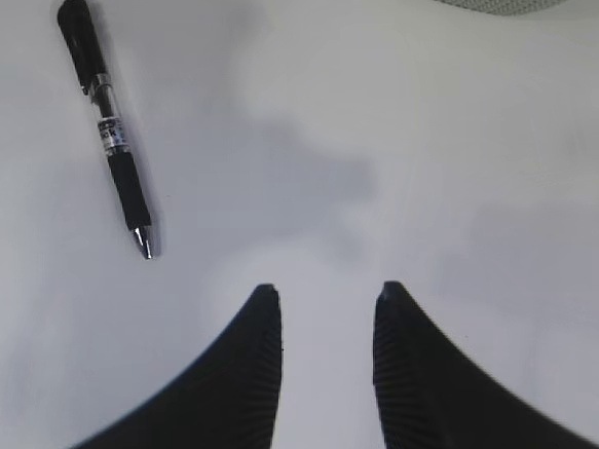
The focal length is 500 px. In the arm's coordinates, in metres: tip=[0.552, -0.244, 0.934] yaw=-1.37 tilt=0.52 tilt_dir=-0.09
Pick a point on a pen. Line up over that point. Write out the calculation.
Pen: pixel (74, 15)
Spot straight below the gripper: (276, 259)
Error right in the image ≈ -0.101 m
Error up in the image ≈ 0.126 m
Image right, in the arm's axes = (cos(yaw), sin(yaw)) = (cos(-1.37), sin(-1.37)) = (0.199, -0.980)
Image up, in the arm's axes = (-sin(yaw), cos(yaw)) = (0.980, 0.199)
Move = error right · image right + error up · image up = -0.101 · (0.199, -0.980) + 0.126 · (0.980, 0.199) = (0.103, 0.124) m
Goal = tip + move = (0.552, -0.244) + (0.103, 0.124) = (0.655, -0.120) m
Length of the move = √(0.103² + 0.124²) = 0.161 m
Lined up before moving (within 0.02 m)? 0.161 ≥ 0.02, so no
